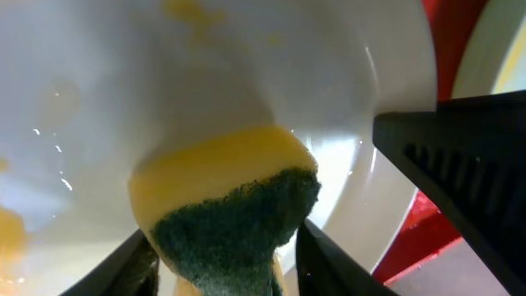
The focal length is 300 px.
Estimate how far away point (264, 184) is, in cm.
7.5
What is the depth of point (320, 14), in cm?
9.8
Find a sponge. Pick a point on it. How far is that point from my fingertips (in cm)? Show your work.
Where the fingertips would meet: pixel (227, 236), depth ~ 9.5 cm
Sponge: pixel (229, 209), depth ~ 7.3 cm
Forward = object depth - fingertip depth = 7.3 - 9.5 = -2.2 cm
Right of the fingertips ~ 0.1 cm
Down from the fingertips ~ -1.4 cm
Straight-line distance = sqrt(forward**2 + right**2 + down**2) = sqrt((-2.2)**2 + 0.1**2 + (-1.4)**2) = 2.6 cm
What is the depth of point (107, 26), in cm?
7.8
